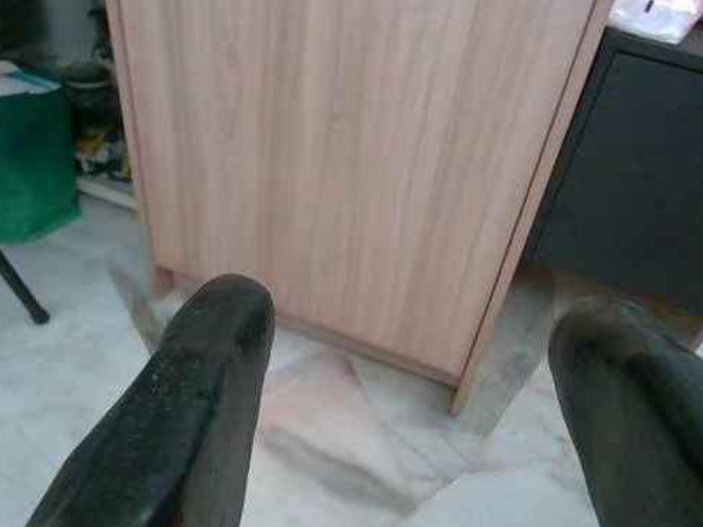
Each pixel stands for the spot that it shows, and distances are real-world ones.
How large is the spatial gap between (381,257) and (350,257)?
0.047 m

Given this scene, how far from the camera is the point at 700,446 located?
61 millimetres

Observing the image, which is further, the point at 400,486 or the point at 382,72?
the point at 400,486

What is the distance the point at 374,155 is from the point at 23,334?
25.29 inches

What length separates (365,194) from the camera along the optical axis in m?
0.745

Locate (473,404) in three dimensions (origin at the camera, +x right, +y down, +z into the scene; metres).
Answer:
(0.199, 0.231, 0.932)

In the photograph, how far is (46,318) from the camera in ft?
3.143

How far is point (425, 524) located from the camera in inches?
29.88

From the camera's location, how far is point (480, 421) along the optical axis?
90.6cm

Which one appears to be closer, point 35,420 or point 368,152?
point 368,152

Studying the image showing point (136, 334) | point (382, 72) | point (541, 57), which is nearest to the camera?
point (541, 57)

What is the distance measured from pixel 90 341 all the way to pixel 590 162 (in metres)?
0.803

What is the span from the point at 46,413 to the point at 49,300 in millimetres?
240

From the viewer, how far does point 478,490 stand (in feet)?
2.656

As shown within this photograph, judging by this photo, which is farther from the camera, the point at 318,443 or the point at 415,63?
the point at 318,443

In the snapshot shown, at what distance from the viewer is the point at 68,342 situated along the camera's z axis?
92.9 cm

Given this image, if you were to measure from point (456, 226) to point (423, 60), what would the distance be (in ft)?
0.666

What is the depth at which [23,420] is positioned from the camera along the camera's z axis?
0.817 metres

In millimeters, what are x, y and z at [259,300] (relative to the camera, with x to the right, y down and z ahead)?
(-15, 6, 96)

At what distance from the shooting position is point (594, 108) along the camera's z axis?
737mm

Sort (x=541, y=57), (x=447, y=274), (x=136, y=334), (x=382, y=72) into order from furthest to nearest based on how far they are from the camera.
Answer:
1. (x=136, y=334)
2. (x=447, y=274)
3. (x=382, y=72)
4. (x=541, y=57)

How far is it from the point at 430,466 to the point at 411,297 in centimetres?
25.2

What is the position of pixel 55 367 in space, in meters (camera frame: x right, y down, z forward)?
(-0.454, 0.159, 0.890)
